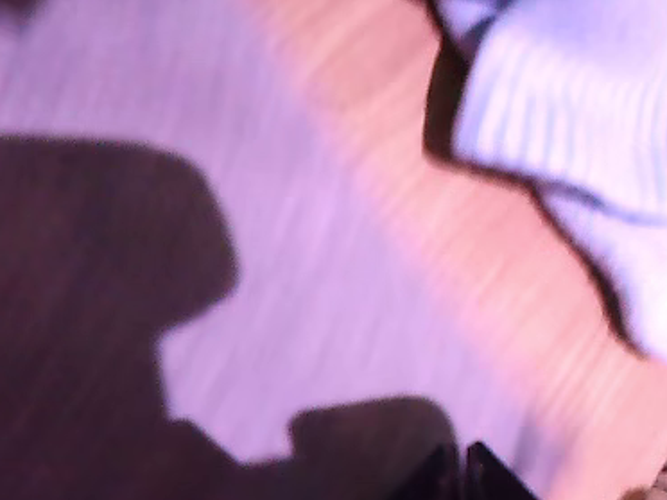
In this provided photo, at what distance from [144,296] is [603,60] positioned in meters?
0.093

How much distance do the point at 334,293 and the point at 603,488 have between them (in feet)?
0.213

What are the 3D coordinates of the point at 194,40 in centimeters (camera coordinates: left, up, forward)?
(2.4, 3.7, 14.9)

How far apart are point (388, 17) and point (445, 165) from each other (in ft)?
0.106

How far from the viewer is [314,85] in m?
0.156

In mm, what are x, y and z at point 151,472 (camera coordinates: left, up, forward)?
(28, -35, 130)

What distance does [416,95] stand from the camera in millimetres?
162

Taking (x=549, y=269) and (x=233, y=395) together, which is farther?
(x=549, y=269)

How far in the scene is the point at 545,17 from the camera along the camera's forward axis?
140mm

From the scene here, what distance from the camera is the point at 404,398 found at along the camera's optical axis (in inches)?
5.71

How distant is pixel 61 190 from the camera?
0.452 feet

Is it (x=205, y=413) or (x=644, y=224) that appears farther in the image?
(x=644, y=224)

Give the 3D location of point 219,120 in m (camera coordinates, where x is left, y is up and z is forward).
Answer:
(0.019, 0.022, 0.146)

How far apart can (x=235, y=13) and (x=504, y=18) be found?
4.9 centimetres

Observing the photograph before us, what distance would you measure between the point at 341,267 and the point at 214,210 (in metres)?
0.024

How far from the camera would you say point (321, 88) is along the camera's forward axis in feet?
0.514

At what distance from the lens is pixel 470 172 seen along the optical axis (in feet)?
0.527

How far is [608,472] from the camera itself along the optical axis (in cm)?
15.2

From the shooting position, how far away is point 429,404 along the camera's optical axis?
146mm

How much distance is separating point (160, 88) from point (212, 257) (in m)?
0.030
